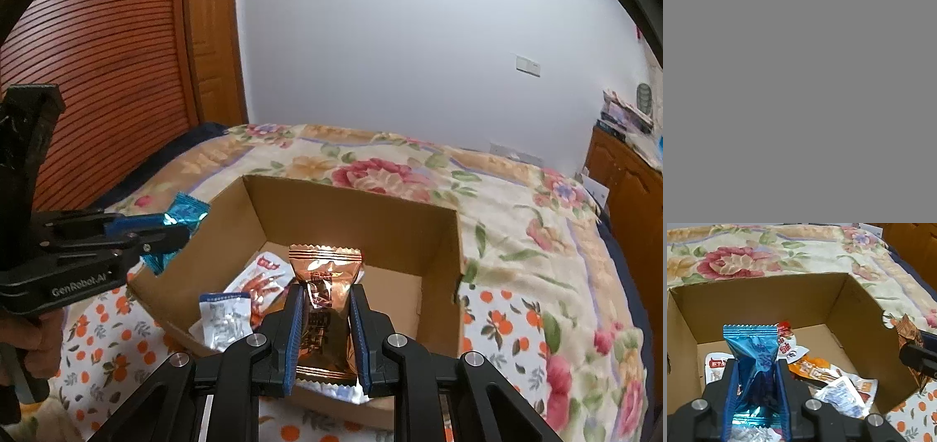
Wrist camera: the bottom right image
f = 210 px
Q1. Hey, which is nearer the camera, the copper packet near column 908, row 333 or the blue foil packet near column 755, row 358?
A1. blue foil packet

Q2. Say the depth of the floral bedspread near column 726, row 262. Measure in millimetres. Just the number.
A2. 595

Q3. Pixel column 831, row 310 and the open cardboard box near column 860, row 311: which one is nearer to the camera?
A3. open cardboard box near column 860, row 311

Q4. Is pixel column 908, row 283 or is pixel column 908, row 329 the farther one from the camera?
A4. pixel column 908, row 283

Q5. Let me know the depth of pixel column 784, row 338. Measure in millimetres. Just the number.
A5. 370

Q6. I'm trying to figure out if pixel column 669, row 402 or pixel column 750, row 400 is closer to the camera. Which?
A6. pixel column 750, row 400

